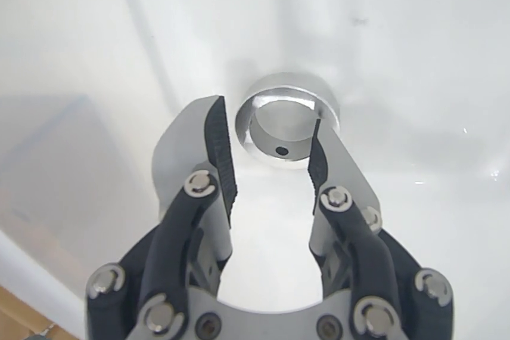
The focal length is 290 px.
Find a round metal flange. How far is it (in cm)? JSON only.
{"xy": [282, 108], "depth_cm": 13.9}
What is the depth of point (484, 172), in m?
0.15
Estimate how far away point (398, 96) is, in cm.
13.1
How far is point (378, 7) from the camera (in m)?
0.11
